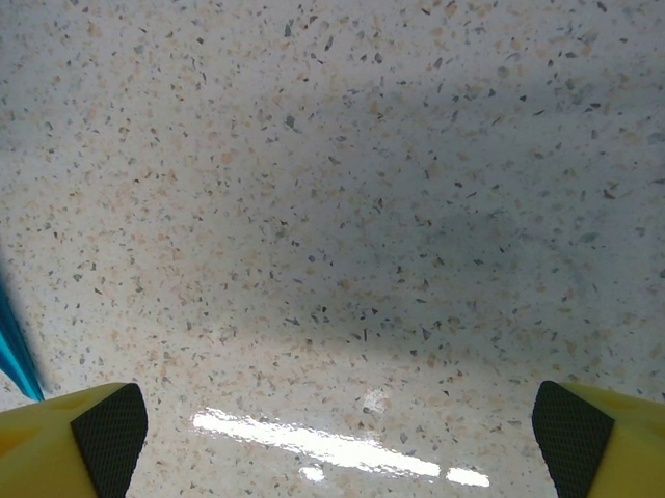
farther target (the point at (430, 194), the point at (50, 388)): The point at (50, 388)
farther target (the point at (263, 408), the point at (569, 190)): The point at (263, 408)
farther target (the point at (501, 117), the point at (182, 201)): The point at (182, 201)
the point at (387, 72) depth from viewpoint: 12.9 centimetres
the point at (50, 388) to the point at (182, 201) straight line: 10.3 centimetres
